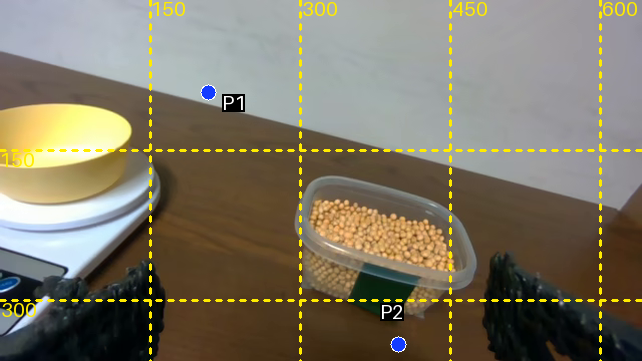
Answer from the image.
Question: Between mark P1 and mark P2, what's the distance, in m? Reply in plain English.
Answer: Straight line: 0.526 metres.

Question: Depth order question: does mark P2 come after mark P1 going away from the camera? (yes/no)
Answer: No

